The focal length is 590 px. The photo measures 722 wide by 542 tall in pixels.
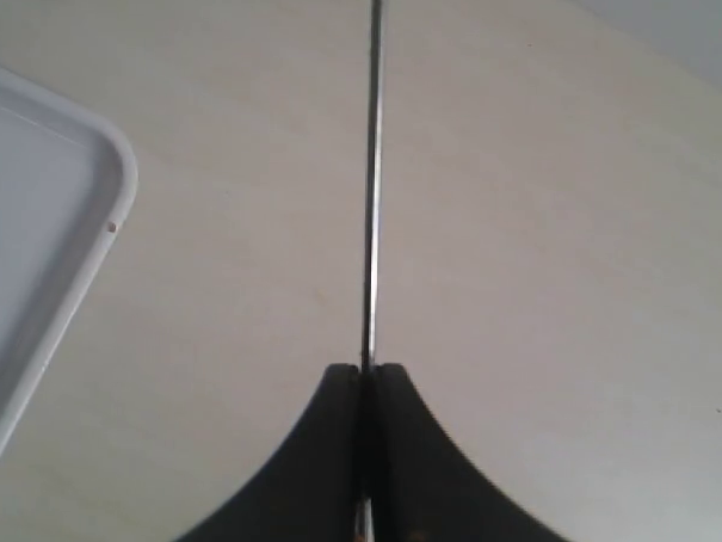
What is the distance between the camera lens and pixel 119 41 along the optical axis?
0.269 metres

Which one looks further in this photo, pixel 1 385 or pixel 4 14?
pixel 4 14

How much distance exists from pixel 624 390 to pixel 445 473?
0.271 m

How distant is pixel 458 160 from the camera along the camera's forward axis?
313mm

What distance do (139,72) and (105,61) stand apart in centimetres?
1.5

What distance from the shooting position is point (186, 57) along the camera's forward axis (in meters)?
0.277

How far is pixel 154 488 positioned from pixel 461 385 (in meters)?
0.144

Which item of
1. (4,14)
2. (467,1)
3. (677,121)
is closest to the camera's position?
(4,14)

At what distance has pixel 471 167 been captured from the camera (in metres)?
0.315

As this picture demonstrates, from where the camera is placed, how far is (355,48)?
1.004 ft

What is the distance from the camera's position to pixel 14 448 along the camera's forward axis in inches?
9.12

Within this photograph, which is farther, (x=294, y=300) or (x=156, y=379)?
(x=294, y=300)

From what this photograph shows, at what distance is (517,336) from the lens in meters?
0.305

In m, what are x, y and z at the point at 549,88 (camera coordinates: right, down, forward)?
(0.110, -0.106, 0.339)

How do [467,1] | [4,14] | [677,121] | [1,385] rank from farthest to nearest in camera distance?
[677,121] > [467,1] > [4,14] > [1,385]

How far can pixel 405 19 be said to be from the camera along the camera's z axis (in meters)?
0.318

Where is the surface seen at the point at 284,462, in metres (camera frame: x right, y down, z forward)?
(-0.010, 0.026, 0.081)

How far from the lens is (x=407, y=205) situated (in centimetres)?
29.9

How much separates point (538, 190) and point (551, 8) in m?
0.117

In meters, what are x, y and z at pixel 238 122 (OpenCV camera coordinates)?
(-0.059, -0.071, 0.279)

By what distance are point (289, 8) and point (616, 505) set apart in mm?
301

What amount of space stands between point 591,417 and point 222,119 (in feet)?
0.779

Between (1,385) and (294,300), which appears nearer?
(1,385)
